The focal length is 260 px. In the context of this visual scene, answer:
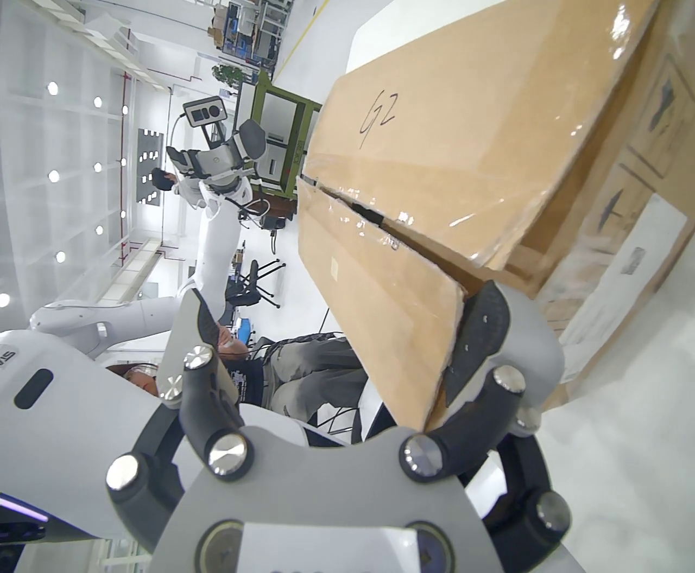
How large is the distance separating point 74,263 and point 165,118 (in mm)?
3671

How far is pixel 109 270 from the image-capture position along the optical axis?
5549 mm

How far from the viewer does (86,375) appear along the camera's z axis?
39.3 cm

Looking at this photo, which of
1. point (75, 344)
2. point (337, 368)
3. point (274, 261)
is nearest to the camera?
point (75, 344)

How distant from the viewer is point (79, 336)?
1.691 feet

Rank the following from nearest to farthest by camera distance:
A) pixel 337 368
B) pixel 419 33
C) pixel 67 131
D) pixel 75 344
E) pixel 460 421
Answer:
pixel 460 421
pixel 419 33
pixel 75 344
pixel 337 368
pixel 67 131

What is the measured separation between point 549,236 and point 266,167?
2086mm

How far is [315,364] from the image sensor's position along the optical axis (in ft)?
3.452

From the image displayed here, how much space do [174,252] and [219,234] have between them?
6447mm

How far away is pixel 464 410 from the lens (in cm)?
6.6

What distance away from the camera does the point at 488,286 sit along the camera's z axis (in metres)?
0.091

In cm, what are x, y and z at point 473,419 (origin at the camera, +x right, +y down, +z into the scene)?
(3.4, 3.6, 6.3)

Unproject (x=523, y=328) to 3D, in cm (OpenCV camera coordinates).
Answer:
(5.5, 1.5, 7.4)

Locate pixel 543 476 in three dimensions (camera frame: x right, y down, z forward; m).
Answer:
(0.058, 0.055, 0.066)

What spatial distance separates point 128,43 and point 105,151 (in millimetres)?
2259

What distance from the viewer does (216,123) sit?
0.443 metres

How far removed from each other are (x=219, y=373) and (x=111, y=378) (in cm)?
50.0

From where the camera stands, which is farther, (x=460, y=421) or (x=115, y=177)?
(x=115, y=177)

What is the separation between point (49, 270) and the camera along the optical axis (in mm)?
4208

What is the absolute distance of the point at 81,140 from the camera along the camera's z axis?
462.2 centimetres

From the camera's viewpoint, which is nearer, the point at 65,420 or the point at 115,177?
the point at 65,420

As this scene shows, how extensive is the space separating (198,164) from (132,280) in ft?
22.217

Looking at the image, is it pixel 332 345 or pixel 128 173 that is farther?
pixel 128 173
